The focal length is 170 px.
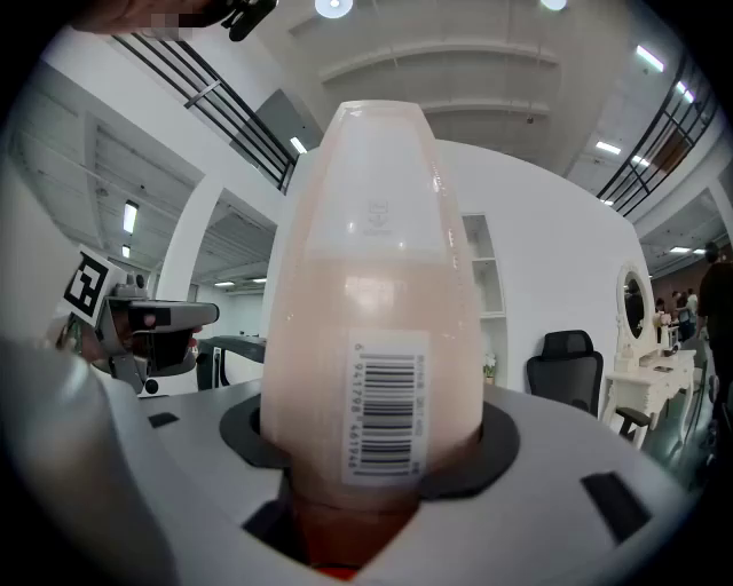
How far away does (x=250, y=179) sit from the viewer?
4.522 feet

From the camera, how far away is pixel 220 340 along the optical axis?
865mm

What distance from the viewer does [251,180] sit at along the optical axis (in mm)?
1398

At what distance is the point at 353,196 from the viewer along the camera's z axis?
7.9cm

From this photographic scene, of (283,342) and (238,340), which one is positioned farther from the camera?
(238,340)

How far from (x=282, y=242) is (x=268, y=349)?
6.197 feet

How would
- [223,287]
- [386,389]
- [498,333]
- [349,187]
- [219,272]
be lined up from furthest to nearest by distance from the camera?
[223,287] → [219,272] → [498,333] → [349,187] → [386,389]

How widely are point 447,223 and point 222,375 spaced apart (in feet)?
4.013

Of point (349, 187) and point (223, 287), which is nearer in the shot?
point (349, 187)

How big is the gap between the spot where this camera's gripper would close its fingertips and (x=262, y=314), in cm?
177.7

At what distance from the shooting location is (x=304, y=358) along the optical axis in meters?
0.061

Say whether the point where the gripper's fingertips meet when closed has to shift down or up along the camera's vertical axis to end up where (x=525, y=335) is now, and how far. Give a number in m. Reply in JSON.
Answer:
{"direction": "down", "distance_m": 0.227}

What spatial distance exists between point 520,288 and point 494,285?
299mm

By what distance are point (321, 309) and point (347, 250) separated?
27 mm

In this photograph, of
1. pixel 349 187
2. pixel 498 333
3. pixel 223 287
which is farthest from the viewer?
pixel 223 287

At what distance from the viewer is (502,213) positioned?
1021mm

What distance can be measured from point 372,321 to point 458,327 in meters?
0.035

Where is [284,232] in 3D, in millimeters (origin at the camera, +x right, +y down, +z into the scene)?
(-886, -608, 1682)

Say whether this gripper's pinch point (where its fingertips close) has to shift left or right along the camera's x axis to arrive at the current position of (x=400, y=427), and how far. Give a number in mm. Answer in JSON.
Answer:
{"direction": "right", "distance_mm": 19}

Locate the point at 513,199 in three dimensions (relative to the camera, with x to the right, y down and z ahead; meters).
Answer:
(1.113, -0.695, 1.005)

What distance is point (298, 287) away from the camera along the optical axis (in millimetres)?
68

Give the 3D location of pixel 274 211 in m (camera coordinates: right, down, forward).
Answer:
(-1.070, -0.902, 1.734)

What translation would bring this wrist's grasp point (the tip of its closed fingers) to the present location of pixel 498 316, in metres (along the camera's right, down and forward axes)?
(0.657, 0.078, 0.634)

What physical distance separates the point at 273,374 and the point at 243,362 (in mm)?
1086

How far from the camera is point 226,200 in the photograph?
1302mm

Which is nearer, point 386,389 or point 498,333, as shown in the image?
point 386,389

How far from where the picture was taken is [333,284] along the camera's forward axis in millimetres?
68
